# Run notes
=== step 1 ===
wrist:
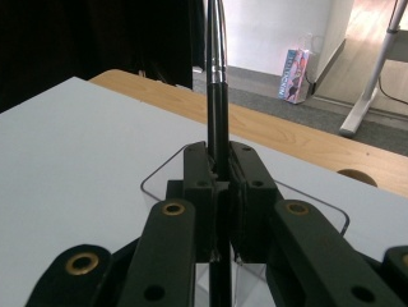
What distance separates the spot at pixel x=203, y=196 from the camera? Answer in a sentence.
The image puts the spot at pixel x=203, y=196 at a depth of 8.2 centimeters.

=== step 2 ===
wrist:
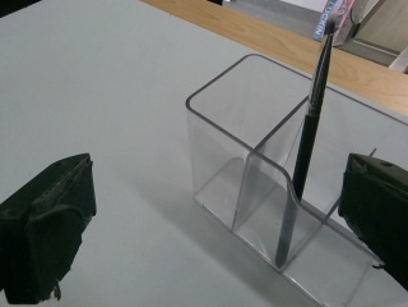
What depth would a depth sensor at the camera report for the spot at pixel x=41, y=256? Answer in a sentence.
The spot at pixel x=41, y=256 lies at roughly 6.1 centimeters from the camera.

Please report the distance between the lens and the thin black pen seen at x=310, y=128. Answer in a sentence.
The z-distance from the camera to the thin black pen seen at x=310, y=128 is 15.0 centimeters.

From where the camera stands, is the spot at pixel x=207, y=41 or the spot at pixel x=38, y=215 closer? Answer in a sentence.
Between the spot at pixel x=38, y=215 and the spot at pixel x=207, y=41, the nearer to the camera turns out to be the spot at pixel x=38, y=215.

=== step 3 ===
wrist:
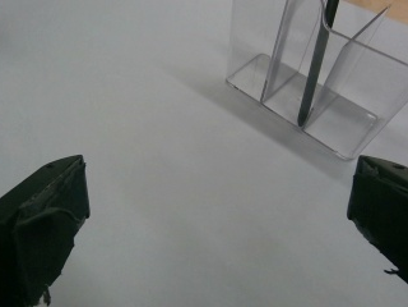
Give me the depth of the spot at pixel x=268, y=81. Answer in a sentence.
From the lens, the spot at pixel x=268, y=81 is about 21.6 centimeters away.

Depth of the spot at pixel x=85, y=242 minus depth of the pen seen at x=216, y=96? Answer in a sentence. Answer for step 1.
The spot at pixel x=85, y=242 is more remote from the camera than the pen seen at x=216, y=96 by 16.6 centimeters.

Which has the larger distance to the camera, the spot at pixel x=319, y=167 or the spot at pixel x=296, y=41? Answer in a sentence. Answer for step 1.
Of the spot at pixel x=319, y=167 and the spot at pixel x=296, y=41, the more distant from the viewpoint is the spot at pixel x=296, y=41.

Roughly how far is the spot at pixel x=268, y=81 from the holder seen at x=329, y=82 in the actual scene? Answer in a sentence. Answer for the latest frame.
The spot at pixel x=268, y=81 and the holder seen at x=329, y=82 are 4.9 centimeters apart.

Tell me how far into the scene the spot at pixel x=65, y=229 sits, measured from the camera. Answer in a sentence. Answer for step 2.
The spot at pixel x=65, y=229 lies at roughly 7.0 centimeters from the camera.

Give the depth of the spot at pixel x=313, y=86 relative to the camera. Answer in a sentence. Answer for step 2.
From where the picture was taken, the spot at pixel x=313, y=86 is about 14.3 centimeters away.

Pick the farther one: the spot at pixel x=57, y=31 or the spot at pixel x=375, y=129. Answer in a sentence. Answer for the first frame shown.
When the spot at pixel x=57, y=31 and the spot at pixel x=375, y=129 are compared by camera distance, the farther is the spot at pixel x=375, y=129.

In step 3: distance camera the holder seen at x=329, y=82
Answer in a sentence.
The image puts the holder seen at x=329, y=82 at a depth of 17.9 centimeters.

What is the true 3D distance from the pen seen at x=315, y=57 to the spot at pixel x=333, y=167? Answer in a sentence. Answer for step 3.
The vector from the pen seen at x=315, y=57 to the spot at pixel x=333, y=167 has a length of 8.3 centimeters.

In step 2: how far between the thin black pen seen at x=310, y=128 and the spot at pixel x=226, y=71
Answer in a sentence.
The distance from the thin black pen seen at x=310, y=128 to the spot at pixel x=226, y=71 is 5.5 centimeters.

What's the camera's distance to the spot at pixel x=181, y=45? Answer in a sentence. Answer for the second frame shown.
The distance between the lens and the spot at pixel x=181, y=45 is 34.9 centimeters.

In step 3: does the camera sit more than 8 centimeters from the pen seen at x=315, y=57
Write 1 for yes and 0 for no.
1

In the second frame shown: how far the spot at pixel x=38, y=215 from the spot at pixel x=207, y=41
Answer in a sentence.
distance from the spot at pixel x=38, y=215 to the spot at pixel x=207, y=41 is roughly 33.5 centimeters

